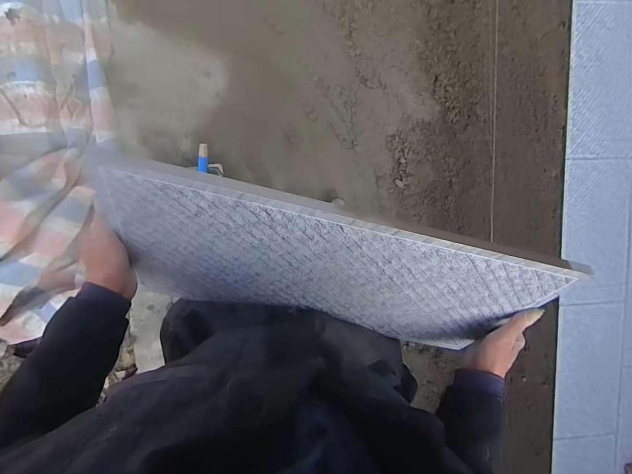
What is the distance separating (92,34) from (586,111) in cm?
196.9

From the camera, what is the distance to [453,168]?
4.744 feet

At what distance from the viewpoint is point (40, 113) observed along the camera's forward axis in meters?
1.336

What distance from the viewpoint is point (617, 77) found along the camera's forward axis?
1372 millimetres

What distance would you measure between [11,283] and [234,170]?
2.925 ft

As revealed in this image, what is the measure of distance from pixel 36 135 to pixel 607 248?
2345 mm

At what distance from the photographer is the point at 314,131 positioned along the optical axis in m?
1.447

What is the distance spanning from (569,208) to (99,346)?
1.680 metres

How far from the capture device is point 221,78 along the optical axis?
140.1cm

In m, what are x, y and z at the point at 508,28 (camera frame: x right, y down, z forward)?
(0.732, -0.794, 1.321)

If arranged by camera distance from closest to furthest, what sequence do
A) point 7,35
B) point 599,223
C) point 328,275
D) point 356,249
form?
point 356,249 → point 328,275 → point 7,35 → point 599,223

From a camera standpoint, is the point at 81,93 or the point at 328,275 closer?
the point at 328,275

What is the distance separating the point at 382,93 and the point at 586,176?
90.2 cm

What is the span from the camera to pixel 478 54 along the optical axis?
134.6 centimetres

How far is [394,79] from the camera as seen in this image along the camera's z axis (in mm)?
1426

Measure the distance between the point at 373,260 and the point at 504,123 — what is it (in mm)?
1235

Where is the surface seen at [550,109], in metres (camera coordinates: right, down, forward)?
(0.939, -0.508, 1.389)

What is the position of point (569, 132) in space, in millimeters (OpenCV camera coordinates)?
(1023, -421, 1405)

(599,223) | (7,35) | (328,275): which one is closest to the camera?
(328,275)

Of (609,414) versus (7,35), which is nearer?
(7,35)

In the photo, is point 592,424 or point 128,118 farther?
point 592,424

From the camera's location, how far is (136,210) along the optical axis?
0.411 m

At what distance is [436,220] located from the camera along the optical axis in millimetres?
1487
